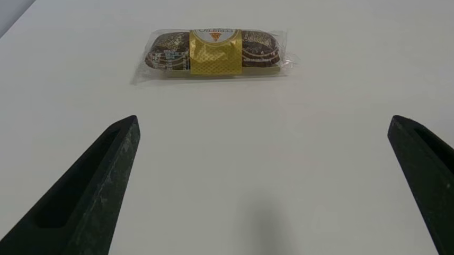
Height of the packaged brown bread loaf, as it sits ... 3.4 centimetres
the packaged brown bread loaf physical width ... 3.8 centimetres
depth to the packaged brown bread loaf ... 27.4 centimetres
